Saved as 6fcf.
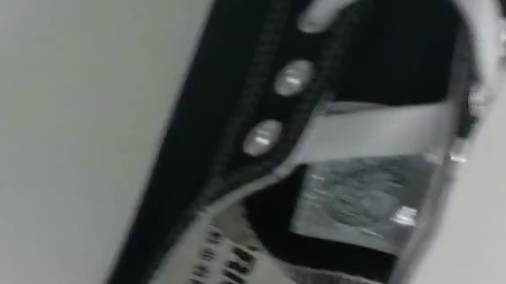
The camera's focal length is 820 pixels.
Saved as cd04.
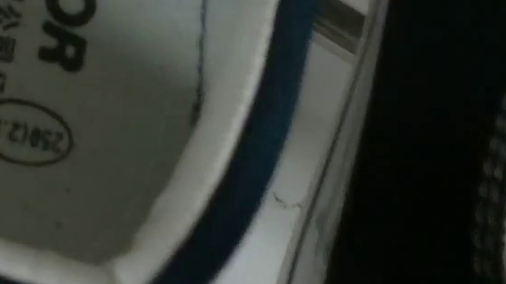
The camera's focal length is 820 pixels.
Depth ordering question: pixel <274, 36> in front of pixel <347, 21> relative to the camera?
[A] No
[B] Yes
B

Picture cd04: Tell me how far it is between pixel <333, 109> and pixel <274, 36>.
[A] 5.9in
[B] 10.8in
A

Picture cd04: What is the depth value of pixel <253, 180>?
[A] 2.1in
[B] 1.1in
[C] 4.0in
C

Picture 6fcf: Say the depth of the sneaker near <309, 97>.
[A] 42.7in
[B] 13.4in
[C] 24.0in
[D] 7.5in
D

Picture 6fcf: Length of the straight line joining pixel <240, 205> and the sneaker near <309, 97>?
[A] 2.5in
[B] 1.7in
B

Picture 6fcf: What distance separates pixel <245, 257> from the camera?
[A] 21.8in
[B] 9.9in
B

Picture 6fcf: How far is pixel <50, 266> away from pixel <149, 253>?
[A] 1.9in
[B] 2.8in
B

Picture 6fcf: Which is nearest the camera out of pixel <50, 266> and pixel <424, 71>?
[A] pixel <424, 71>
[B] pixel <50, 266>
A

